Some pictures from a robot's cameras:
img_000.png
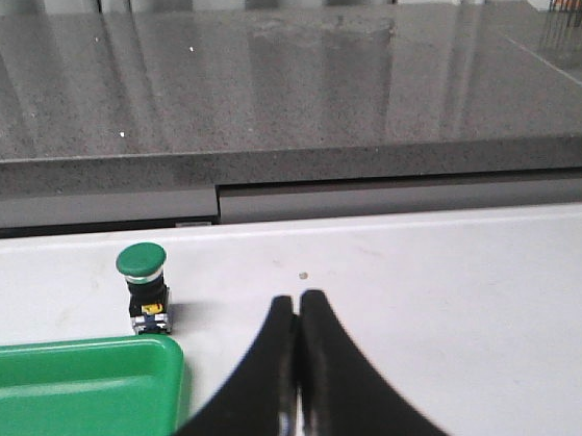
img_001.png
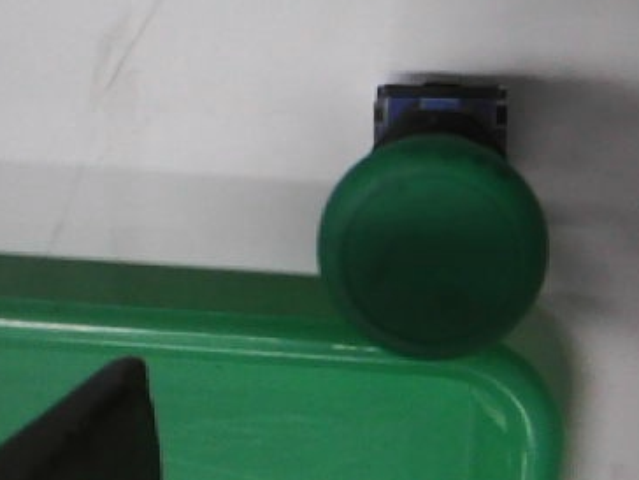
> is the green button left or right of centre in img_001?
right
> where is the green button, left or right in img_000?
left
